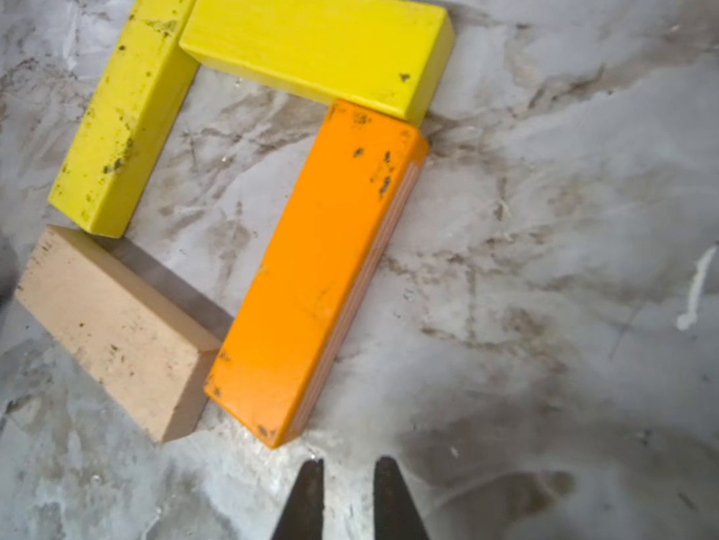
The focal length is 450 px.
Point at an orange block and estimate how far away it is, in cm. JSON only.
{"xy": [272, 366], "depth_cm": 11.9}
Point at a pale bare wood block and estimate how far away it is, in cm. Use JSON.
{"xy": [148, 352], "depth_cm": 13.6}
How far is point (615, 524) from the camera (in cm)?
9.6
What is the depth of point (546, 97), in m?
0.117
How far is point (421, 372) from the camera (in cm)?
11.7
